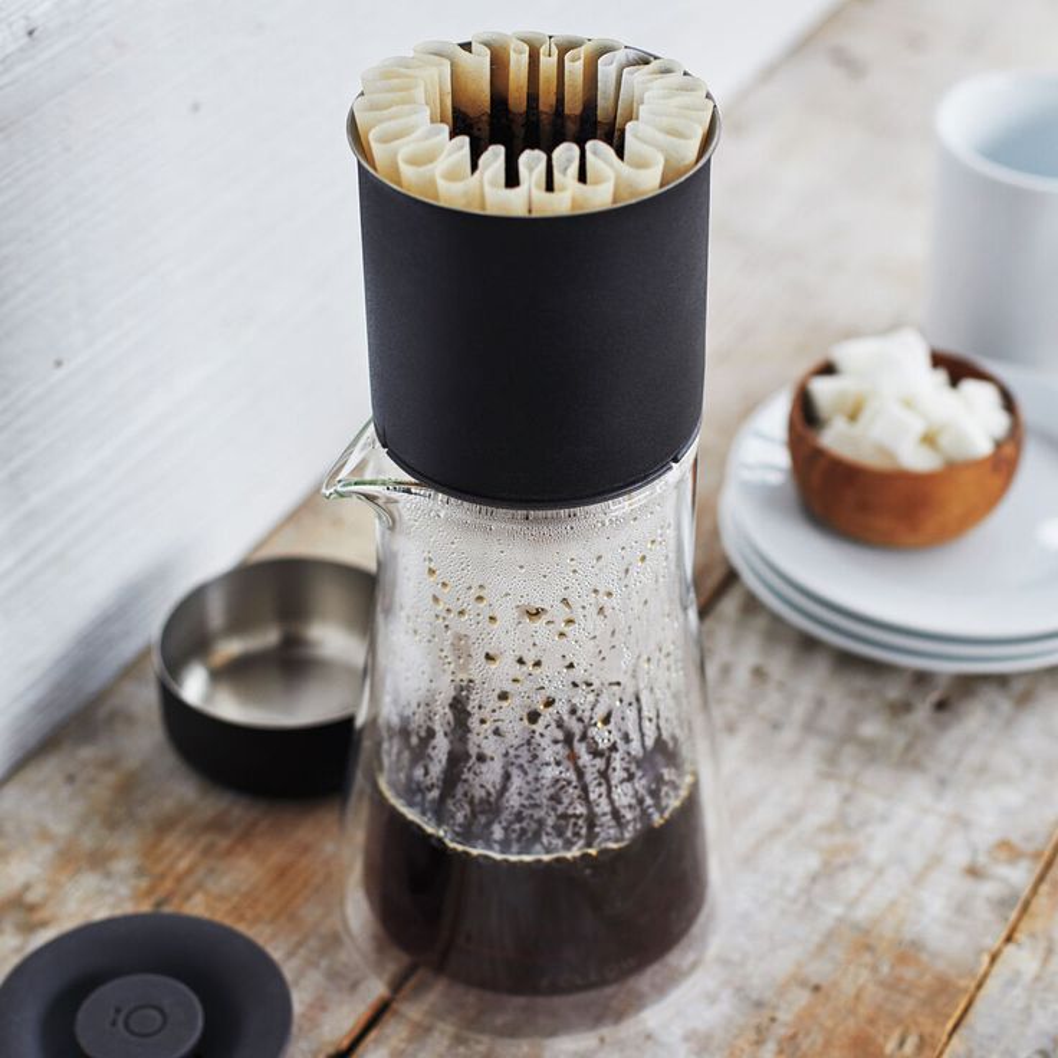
Q: i need the depth for the pour-over coffee maker
A: 71.8 centimetres
Q: From where this photo was taken, how far away is the black metal filter holder @ [535, 339]?
A: 64.8 centimetres
Q: Would you say the paper coffee filter lies more than 100 centimetres from where the camera is?
A: nope
Q: In the actual world, the paper coffee filter @ [531, 124] is how far from the pour-over coffee maker @ [534, 605]?
A: 13.0 centimetres
Q: Tell me by how much pixel [324, 99] is farther from the camera than pixel [545, 814].
A: 17.4 centimetres
Q: What distance is the wooden bowl from the camera at?
A: 90.0 centimetres
